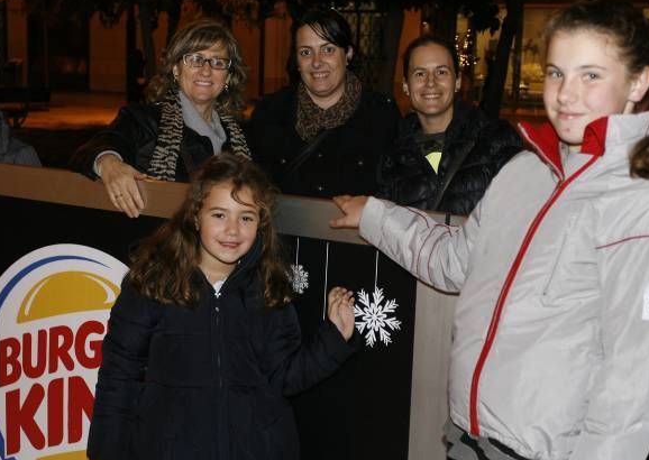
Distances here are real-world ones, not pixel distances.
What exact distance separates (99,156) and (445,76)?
124 cm

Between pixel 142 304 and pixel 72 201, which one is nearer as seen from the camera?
pixel 142 304

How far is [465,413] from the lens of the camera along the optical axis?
96.6 inches

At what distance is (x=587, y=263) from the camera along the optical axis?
2256 mm

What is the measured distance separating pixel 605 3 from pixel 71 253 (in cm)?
215

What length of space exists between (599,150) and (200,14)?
27.1 m

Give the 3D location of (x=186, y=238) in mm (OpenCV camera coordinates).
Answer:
(-399, 24, 3119)

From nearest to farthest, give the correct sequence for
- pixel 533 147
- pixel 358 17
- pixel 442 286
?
pixel 533 147 < pixel 442 286 < pixel 358 17

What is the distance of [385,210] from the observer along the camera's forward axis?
3.02 meters

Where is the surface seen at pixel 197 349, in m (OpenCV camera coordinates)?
(-0.36, 0.34, 3.06)

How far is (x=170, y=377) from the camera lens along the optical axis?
3.06m

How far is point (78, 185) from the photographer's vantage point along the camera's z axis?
3687mm

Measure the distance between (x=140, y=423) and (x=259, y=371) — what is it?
38 cm

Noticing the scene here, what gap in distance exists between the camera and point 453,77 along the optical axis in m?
3.85

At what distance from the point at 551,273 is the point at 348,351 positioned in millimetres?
967

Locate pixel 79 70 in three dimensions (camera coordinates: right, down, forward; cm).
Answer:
(-1033, -674, 4528)

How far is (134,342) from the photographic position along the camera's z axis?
311cm

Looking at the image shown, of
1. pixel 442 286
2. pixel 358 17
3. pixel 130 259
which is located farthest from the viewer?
pixel 358 17

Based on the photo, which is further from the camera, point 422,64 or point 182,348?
point 422,64

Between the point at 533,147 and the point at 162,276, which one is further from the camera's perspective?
the point at 162,276

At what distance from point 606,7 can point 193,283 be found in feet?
4.57

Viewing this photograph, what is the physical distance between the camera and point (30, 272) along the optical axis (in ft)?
12.6

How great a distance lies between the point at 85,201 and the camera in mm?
3689
